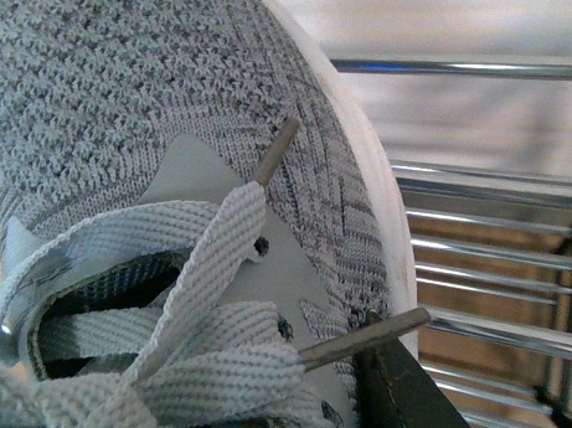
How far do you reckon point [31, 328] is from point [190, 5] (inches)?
2.8
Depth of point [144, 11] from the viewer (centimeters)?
10.6
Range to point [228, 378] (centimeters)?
6.5
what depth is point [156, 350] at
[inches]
2.5
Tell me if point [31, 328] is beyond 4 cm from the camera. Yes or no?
yes
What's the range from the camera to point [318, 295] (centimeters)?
8.4
